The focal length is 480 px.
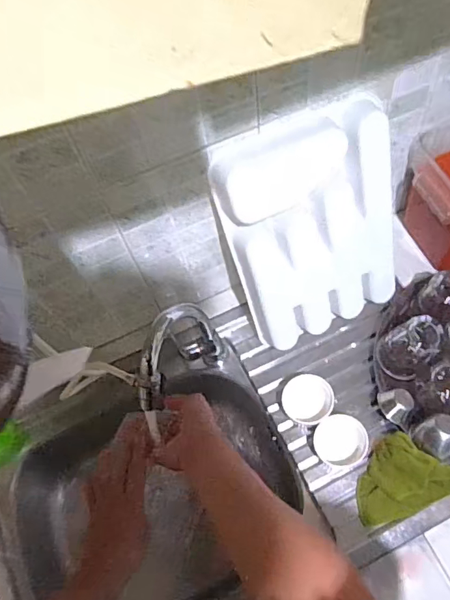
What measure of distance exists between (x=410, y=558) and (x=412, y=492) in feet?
0.296

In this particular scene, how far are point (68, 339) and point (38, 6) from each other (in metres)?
0.612

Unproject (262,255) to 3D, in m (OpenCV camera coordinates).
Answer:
(0.056, -0.056, 0.669)

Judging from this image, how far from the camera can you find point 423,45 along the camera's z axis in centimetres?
61.7

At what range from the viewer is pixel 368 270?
73.6 centimetres

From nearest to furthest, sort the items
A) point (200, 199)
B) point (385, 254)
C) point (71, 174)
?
point (71, 174)
point (200, 199)
point (385, 254)

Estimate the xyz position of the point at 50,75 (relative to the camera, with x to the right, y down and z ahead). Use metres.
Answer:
(-0.053, -0.068, 0.172)

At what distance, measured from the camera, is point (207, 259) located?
757mm

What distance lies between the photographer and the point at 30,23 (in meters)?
0.161

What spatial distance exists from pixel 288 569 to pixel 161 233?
44.5cm

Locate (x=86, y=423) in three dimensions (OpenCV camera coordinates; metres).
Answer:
(-0.232, 0.218, 0.829)

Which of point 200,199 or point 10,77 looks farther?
point 200,199

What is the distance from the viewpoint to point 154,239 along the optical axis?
673mm

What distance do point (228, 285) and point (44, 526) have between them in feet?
1.573

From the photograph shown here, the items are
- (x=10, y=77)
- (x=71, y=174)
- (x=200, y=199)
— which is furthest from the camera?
(x=200, y=199)

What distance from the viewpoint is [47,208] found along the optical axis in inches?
22.75

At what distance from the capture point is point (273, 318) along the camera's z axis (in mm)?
720

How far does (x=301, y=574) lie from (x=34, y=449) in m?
0.533

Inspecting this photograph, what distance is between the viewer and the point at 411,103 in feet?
2.234

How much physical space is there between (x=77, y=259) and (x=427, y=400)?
526 mm

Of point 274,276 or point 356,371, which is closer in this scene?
point 274,276

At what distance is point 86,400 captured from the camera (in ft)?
2.757
